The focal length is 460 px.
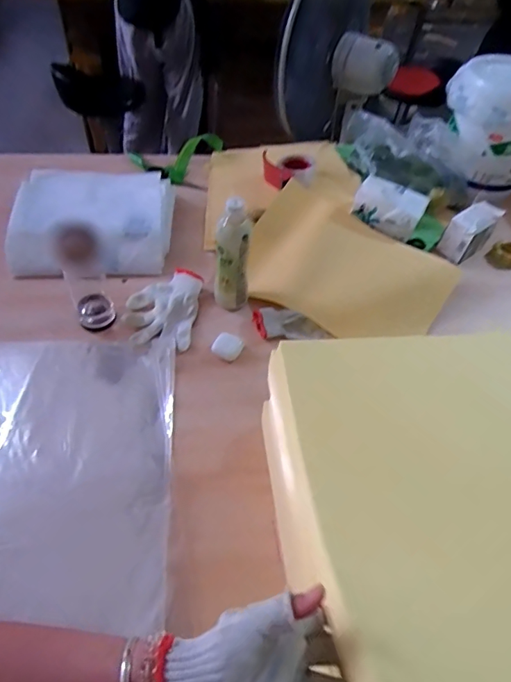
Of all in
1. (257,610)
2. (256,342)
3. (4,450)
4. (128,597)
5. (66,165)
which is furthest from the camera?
(66,165)

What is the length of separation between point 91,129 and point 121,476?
2.190 metres

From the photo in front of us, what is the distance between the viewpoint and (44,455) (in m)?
0.679

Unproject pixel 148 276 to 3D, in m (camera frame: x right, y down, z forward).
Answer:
(-0.214, -0.128, 0.918)

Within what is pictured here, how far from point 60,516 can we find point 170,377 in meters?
0.264

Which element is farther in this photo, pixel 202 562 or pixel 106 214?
pixel 106 214

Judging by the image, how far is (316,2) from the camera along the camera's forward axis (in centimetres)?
112.1

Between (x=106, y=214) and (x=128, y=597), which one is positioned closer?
(x=128, y=597)

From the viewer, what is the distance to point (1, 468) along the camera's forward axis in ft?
2.163

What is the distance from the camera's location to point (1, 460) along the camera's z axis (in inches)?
26.22

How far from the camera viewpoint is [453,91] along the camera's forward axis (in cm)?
108.4

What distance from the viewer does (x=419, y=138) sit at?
1099 millimetres

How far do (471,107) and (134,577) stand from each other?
1.125 meters

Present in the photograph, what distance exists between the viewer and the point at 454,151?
43.58 inches

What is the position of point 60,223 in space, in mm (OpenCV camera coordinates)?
(-390, -234, 915)

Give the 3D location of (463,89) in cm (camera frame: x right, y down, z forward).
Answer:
(46.5, -56.3, 105.3)

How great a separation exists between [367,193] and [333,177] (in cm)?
14.5

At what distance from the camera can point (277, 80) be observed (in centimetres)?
114.2

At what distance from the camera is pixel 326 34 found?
119.8cm

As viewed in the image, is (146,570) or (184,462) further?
(184,462)

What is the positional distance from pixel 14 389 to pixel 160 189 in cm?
54.8

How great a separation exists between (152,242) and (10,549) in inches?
23.29

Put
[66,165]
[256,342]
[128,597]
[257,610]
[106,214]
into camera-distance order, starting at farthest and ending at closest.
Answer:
[66,165] → [106,214] → [256,342] → [128,597] → [257,610]
